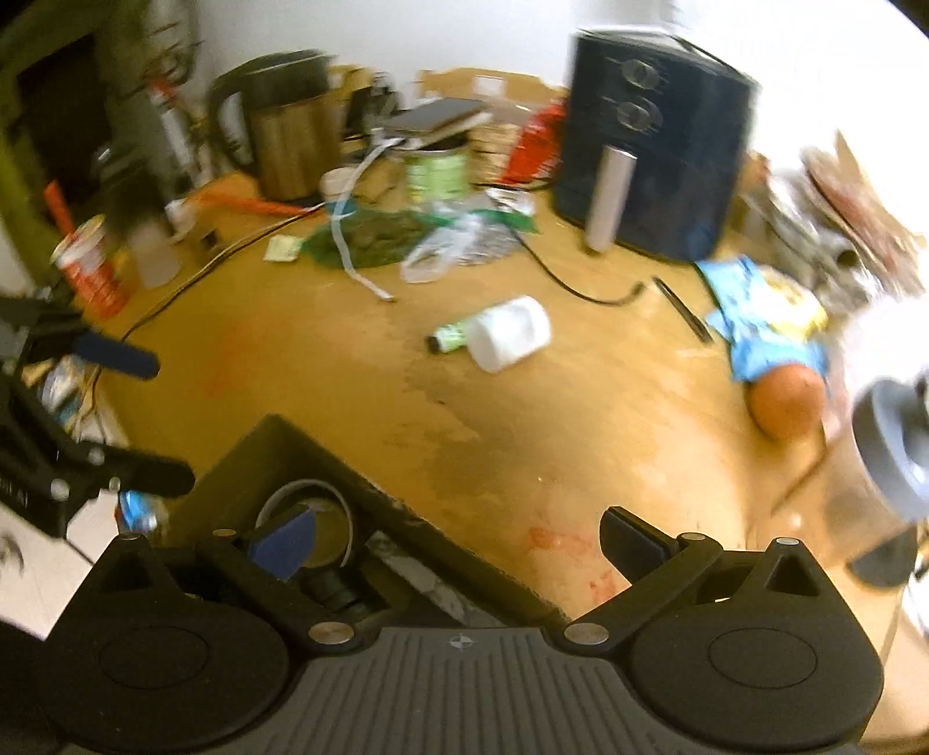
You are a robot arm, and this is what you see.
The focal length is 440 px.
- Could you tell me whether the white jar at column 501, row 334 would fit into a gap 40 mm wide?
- No.
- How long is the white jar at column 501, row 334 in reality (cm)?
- 7.6 cm.
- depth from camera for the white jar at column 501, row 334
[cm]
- 35.7 cm.
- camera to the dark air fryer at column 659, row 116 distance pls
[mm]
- 376 mm.
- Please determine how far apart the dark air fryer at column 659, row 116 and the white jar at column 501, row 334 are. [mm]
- 330 mm.
